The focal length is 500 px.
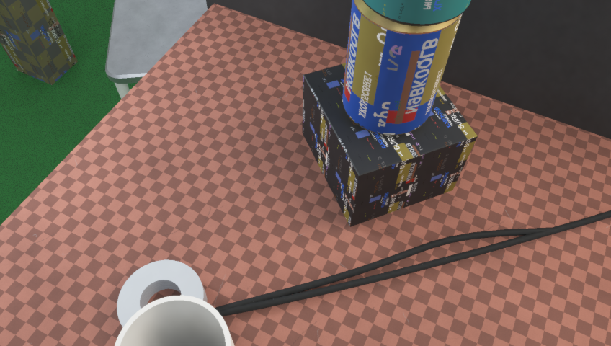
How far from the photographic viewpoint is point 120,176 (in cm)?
47.9

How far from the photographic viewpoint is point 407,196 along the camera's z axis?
1.460 ft

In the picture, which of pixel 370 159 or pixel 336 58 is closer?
pixel 370 159

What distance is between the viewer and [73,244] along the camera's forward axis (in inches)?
17.27

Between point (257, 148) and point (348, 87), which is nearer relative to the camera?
point (348, 87)

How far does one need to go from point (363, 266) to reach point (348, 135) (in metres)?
0.111

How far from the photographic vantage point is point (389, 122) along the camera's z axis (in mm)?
387

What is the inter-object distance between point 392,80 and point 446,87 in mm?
221

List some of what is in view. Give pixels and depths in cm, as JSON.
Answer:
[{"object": "can", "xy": [393, 71], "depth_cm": 34.3}, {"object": "box", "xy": [380, 160], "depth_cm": 39.0}]

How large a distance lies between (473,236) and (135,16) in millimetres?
1187

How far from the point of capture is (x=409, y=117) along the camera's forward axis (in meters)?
0.384

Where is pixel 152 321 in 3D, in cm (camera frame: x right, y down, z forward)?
(-9.3, 9.1, 30.7)

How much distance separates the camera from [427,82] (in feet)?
1.174

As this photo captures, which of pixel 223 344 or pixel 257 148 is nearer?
pixel 223 344

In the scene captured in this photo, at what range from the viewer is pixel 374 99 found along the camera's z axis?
1.220 feet

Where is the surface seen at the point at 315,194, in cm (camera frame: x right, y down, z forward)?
(1.0, 2.0, 46.9)

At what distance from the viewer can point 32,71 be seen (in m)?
1.816

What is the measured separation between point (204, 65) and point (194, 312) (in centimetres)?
32.9
